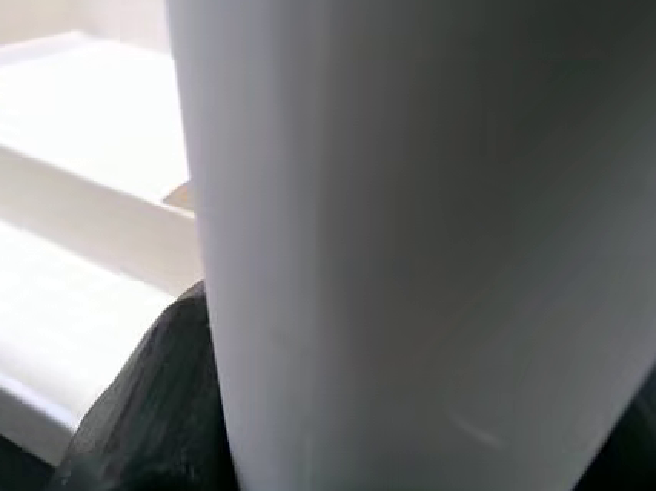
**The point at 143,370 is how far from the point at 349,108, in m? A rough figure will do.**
0.04 m

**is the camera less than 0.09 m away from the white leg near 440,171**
yes

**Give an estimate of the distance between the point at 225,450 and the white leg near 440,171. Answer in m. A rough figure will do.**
0.04 m

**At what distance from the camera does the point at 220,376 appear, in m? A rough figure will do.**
0.06 m

